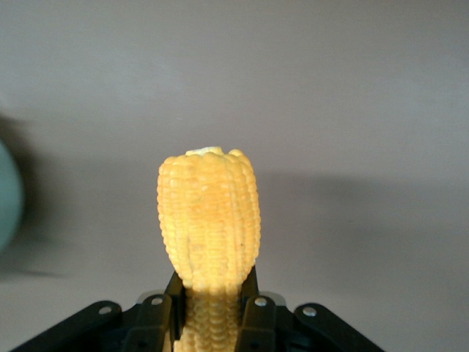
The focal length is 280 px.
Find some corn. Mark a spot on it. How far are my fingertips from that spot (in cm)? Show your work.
Where the fingertips would meet: pixel (217, 280), depth ~ 16.4 cm
Corn: pixel (209, 216), depth ~ 12.4 cm
Ahead = object depth - fingertip depth = 12.4 - 16.4 = -4.0 cm
Right of the fingertips ~ -0.1 cm
Down from the fingertips ~ -4.2 cm
Straight-line distance = sqrt(ahead**2 + right**2 + down**2) = sqrt((-4.0)**2 + (-0.1)**2 + (-4.2)**2) = 5.8 cm
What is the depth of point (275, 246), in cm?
41.1
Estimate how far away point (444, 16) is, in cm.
34.5
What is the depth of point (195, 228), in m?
0.125
